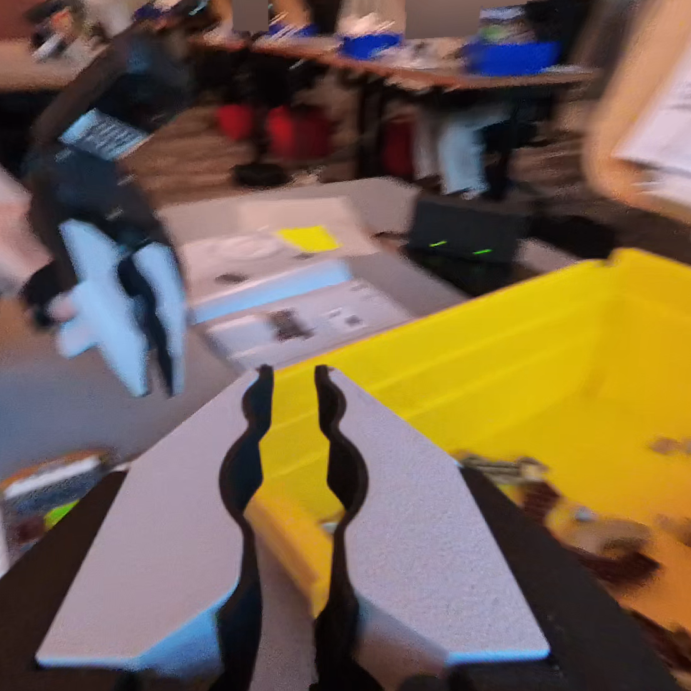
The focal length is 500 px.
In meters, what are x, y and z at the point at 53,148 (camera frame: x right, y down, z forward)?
(-0.169, -0.111, 0.294)

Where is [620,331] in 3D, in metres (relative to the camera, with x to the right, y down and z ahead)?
(0.187, -0.006, 0.367)

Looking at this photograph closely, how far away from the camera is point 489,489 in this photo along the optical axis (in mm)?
90

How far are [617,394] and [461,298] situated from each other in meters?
0.187

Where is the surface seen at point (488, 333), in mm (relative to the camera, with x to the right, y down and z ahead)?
(80, -4, 298)

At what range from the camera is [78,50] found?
170.8 centimetres

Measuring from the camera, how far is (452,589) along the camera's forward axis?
7.0cm

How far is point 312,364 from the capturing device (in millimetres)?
227

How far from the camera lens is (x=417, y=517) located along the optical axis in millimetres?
83

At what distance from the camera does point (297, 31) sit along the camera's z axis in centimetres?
350.4

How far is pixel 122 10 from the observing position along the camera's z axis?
6.115ft

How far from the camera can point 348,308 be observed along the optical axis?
48.8 centimetres

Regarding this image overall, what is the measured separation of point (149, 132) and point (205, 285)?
22.0 cm

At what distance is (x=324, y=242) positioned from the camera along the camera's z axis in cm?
64.2
